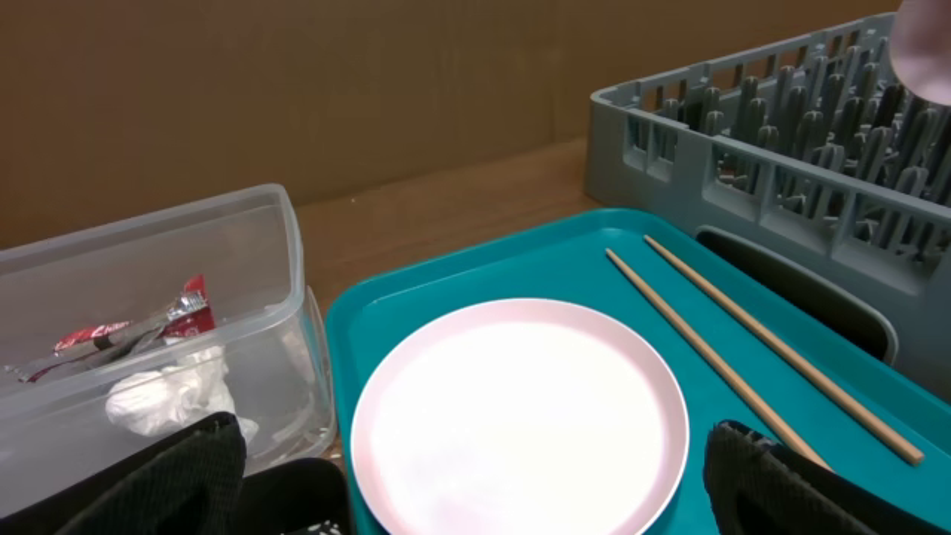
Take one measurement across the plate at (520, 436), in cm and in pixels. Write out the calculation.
Physical span ≈ 18.5 cm
Edge pixels: (354, 416), (687, 416)
Span in pixels = 687 − 354 = 333 px
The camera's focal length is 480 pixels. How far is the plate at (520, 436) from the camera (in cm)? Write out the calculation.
Distance = focal length × physical span ÷ span in pixels = 480 × 18.5 ÷ 333 = 26.7 cm
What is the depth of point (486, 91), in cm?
59.3
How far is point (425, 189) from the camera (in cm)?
58.4
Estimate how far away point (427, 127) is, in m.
0.592
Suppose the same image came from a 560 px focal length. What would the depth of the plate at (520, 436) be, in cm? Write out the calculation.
Distance = focal length × physical span ÷ span in pixels = 560 × 18.5 ÷ 333 = 31.1 cm
